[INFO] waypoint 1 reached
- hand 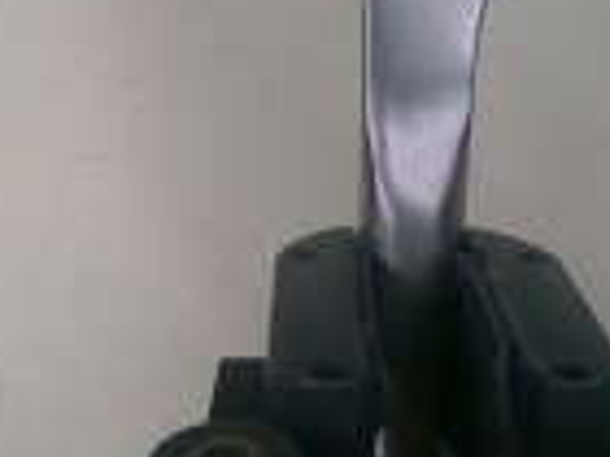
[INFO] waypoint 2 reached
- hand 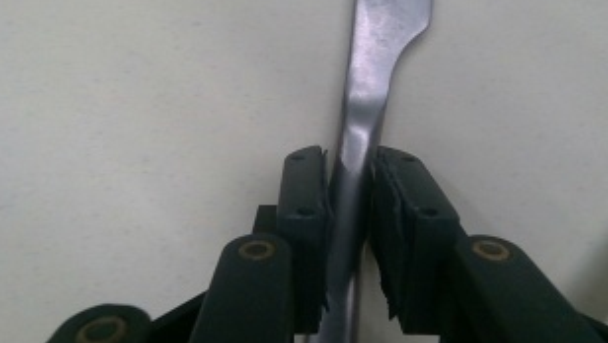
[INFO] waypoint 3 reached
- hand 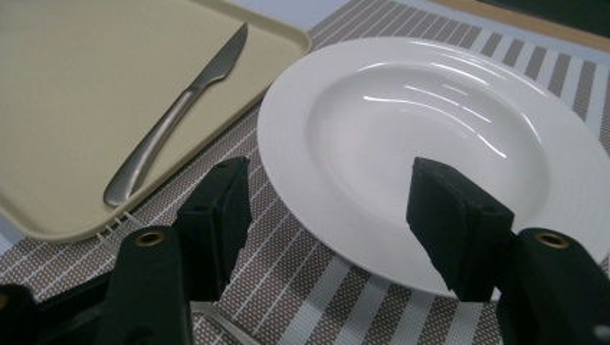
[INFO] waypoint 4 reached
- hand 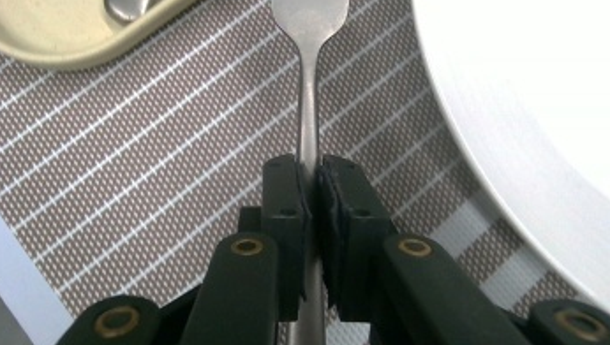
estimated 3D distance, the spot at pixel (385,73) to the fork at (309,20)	48 mm
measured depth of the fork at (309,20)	100 mm
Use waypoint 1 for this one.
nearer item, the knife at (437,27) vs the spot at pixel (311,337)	The spot at pixel (311,337)
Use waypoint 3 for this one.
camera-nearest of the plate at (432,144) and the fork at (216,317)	The fork
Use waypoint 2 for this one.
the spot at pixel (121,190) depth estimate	114 mm
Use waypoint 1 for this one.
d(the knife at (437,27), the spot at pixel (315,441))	51 mm
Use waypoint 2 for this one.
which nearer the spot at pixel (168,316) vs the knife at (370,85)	The spot at pixel (168,316)
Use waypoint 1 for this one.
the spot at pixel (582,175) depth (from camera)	150 mm
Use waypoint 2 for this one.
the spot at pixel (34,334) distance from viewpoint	108 mm
